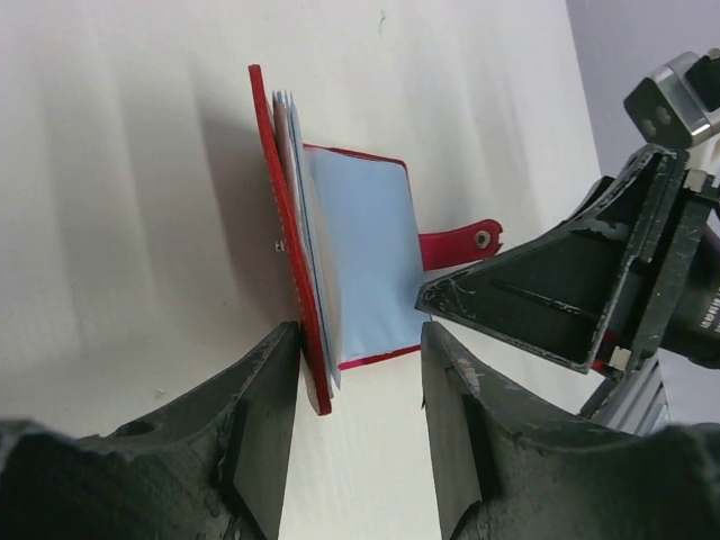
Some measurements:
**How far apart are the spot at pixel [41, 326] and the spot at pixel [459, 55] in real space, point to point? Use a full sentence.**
Taking depth into account, the spot at pixel [41, 326] and the spot at pixel [459, 55] are 12.0 inches apart.

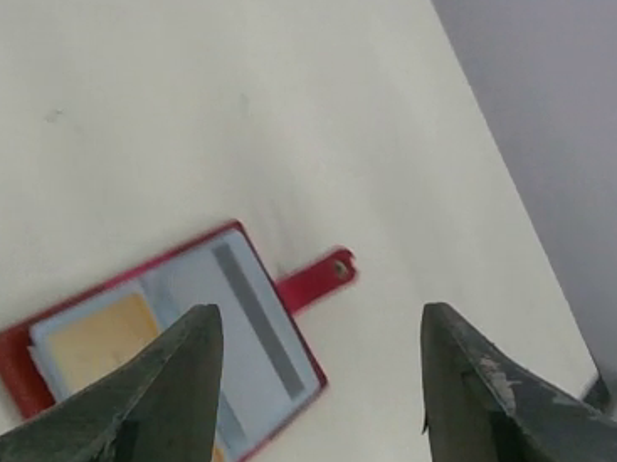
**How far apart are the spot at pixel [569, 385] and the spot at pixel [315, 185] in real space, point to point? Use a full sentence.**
Taking depth into account, the spot at pixel [569, 385] and the spot at pixel [315, 185] are 13.6 inches apart.

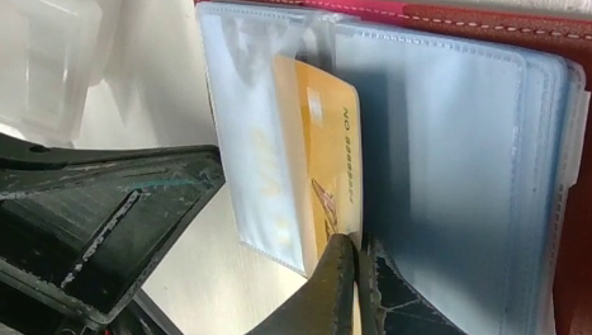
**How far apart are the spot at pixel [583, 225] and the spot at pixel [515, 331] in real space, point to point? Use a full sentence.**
Taking depth into account, the spot at pixel [583, 225] and the spot at pixel [515, 331] are 1.3 inches apart.

